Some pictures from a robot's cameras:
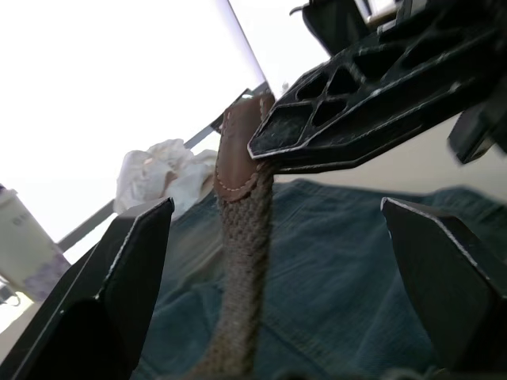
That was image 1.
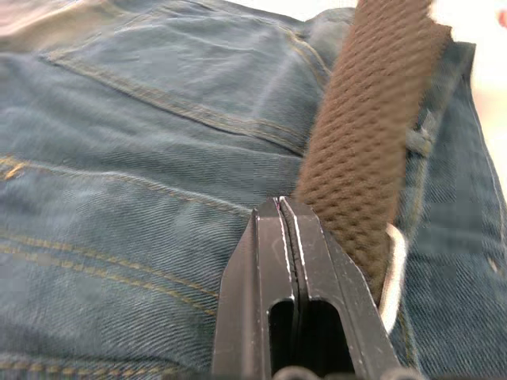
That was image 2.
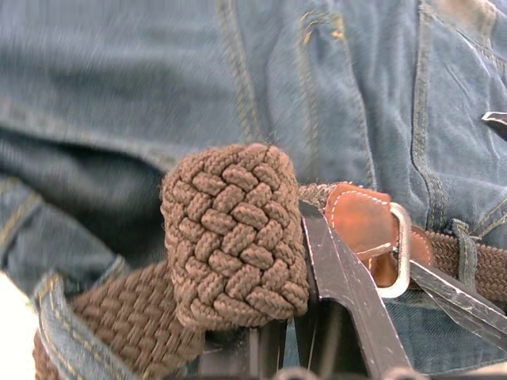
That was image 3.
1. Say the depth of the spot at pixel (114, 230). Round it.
12 cm
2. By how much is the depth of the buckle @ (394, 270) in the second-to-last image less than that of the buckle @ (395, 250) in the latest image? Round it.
4 cm
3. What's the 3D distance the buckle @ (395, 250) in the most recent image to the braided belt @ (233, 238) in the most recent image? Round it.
9 cm
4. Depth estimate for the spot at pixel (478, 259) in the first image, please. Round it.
6 cm
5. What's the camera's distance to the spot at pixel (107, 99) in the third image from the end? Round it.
93 cm
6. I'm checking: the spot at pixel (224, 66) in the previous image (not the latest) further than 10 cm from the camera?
yes
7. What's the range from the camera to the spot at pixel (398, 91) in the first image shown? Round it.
9 cm
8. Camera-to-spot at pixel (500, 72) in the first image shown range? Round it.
8 cm
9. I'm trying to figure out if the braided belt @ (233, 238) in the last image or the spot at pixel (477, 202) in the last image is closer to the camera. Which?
the braided belt @ (233, 238) in the last image
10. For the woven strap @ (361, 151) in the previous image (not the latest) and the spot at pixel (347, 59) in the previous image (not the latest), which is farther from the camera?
the spot at pixel (347, 59) in the previous image (not the latest)
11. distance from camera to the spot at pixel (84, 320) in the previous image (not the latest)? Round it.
9 cm
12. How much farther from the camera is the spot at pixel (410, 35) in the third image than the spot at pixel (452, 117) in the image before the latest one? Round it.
9 cm
